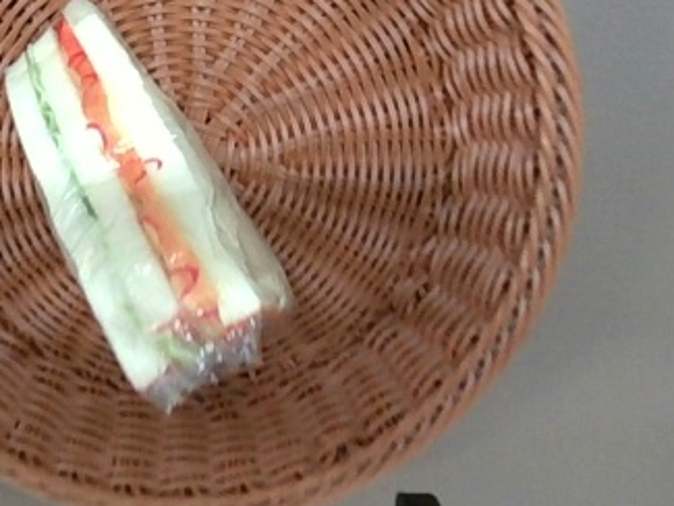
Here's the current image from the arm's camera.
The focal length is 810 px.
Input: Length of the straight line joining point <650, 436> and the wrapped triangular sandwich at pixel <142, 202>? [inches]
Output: 11.1
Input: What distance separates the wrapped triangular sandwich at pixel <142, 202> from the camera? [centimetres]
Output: 24.8
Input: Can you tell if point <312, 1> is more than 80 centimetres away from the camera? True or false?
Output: false
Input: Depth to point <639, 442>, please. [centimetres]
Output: 40.8
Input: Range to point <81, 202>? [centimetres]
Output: 25.5
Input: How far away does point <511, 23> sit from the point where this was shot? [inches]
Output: 11.7
